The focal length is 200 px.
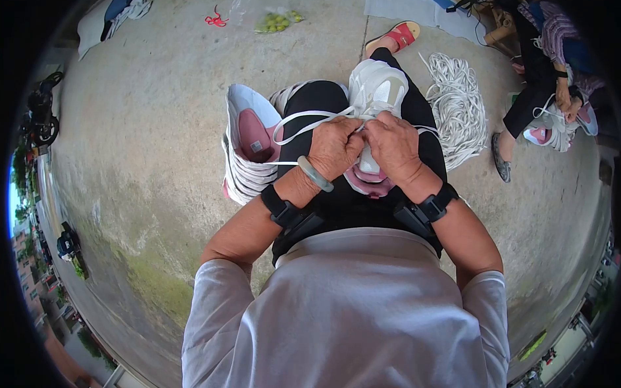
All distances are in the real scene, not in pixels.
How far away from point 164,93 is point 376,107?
3.313 ft

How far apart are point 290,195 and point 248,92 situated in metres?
0.35

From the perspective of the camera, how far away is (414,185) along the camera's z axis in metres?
0.26

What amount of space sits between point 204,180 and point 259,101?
515mm

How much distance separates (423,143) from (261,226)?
30.8cm

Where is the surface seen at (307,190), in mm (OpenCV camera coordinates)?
(-4, -4, 270)

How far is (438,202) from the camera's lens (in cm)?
23.5

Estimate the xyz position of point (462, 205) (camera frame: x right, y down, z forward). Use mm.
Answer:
(212, 14, 225)

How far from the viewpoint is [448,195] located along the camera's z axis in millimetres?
232

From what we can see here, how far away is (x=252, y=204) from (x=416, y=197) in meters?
0.23

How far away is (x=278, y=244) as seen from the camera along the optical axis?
0.36 metres

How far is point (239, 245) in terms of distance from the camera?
25.8cm

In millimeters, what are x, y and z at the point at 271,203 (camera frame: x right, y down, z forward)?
(-53, 13, 269)

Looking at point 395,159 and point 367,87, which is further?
point 367,87

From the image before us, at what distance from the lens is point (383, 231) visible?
11.39 inches

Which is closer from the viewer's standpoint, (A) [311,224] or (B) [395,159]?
(B) [395,159]

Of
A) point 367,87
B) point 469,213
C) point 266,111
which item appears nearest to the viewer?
point 469,213

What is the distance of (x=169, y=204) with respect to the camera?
0.88 meters

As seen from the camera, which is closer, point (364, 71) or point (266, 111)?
point (364, 71)

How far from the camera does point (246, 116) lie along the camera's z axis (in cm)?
48.2

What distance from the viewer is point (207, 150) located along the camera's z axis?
30.67 inches

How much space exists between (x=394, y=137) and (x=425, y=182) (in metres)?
0.08

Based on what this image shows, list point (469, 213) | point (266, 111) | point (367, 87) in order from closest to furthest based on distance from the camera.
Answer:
point (469, 213) → point (367, 87) → point (266, 111)
